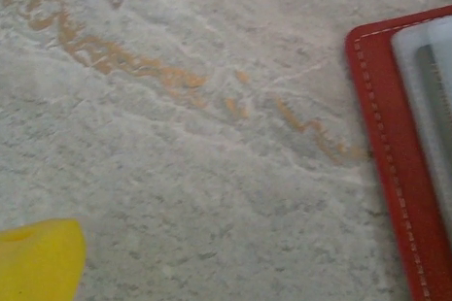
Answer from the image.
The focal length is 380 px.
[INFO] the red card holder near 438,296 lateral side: right
